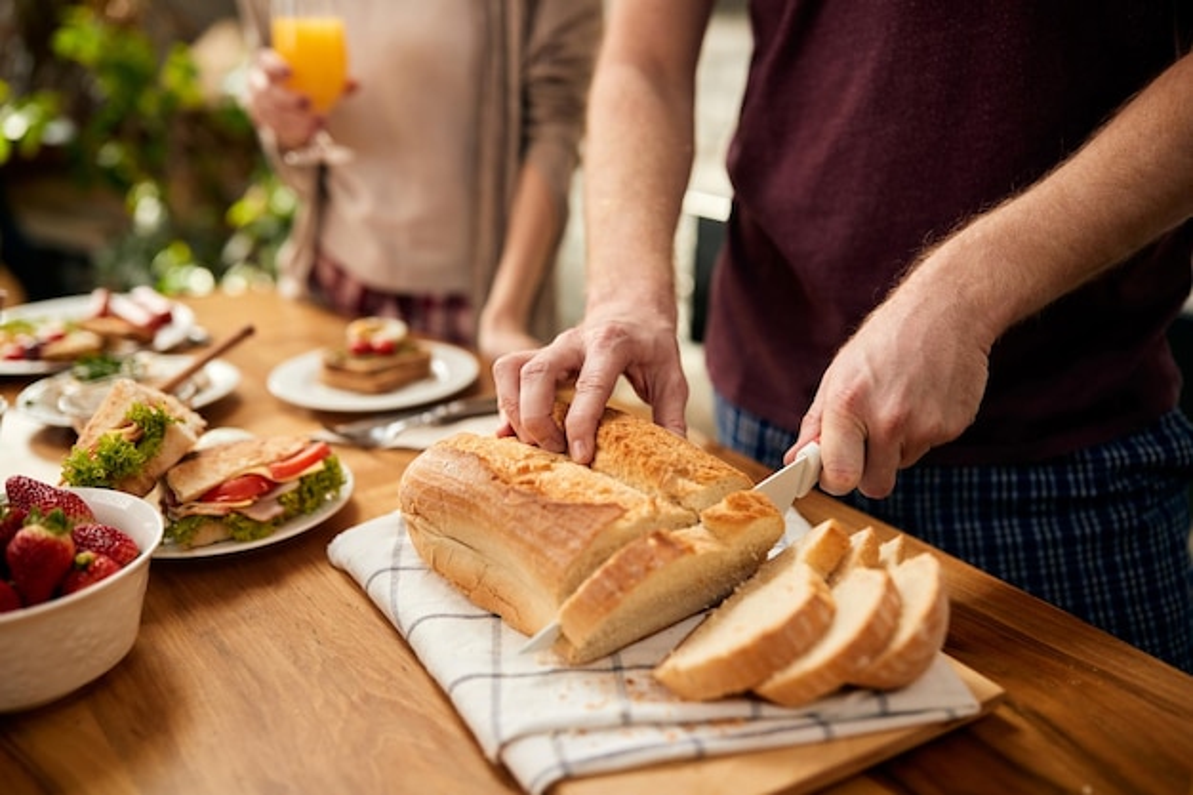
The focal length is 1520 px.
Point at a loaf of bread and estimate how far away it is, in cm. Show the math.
Pixel: (586, 530)
Edge pixels: (406, 519), (772, 542)
Apparent size = sqrt((772 - 406)^2 + (542 - 519)^2) = 367 px
Physical size: about 21.0 cm
Depth = focal length * physical size / apparent size = 1520 * 21.0 / 367 = 87.0 cm
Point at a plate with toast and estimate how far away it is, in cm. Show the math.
Pixel: (355, 395)
Edge pixels: (267, 387), (479, 374)
Apparent size = sqrt((479 - 267)^2 + (387 - 374)^2) = 212 px
Physical size: about 18.2 cm
Depth = focal length * physical size / apparent size = 1520 * 18.2 / 212 = 130.5 cm
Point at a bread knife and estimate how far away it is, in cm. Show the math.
Pixel: (770, 489)
Edge pixels: (519, 652), (816, 462)
Apparent size = sqrt((816 - 519)^2 + (652 - 462)^2) = 353 px
Physical size: about 20.4 cm
Depth = focal length * physical size / apparent size = 1520 * 20.4 / 353 = 87.8 cm
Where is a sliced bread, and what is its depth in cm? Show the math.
Pixel: (751, 631)
Edge pixels: (673, 691), (822, 576)
Apparent size = sqrt((822 - 673)^2 + (691 - 576)^2) = 188 px
Physical size: about 9.8 cm
Depth = focal length * physical size / apparent size = 1520 * 9.8 / 188 = 79.2 cm
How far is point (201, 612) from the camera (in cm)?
90.0
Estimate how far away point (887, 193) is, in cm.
108.5
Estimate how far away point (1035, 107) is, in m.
1.027
